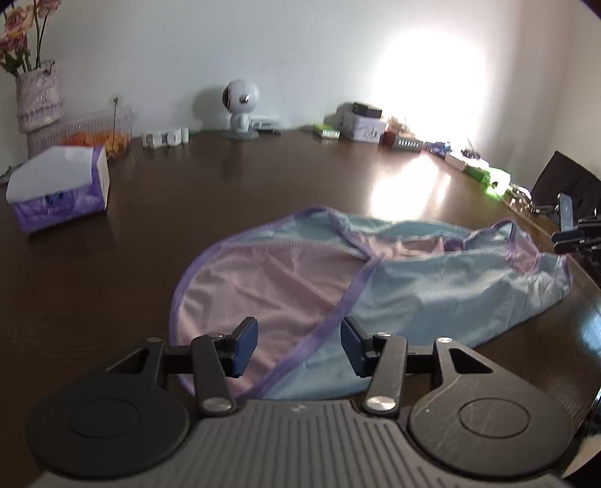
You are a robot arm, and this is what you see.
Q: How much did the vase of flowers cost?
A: I can't tell from the photo what the vase of flowers cost.
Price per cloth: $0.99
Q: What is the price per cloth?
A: The price per cloth is $0.99.
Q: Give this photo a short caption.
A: Robot gripper facing a crumpled cloth
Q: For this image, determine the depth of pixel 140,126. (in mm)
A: ~556 millimeters
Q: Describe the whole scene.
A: A black two-fingered gripper reaches over a dark, shiny table where a pink and blue cloth with purple edging lies partly bunched up. Around the table's edge are a vase of flowers, a white and purple package, a small white camera-like device and assorted small items. A pale wall stands behind, with a bright glare towards the right.
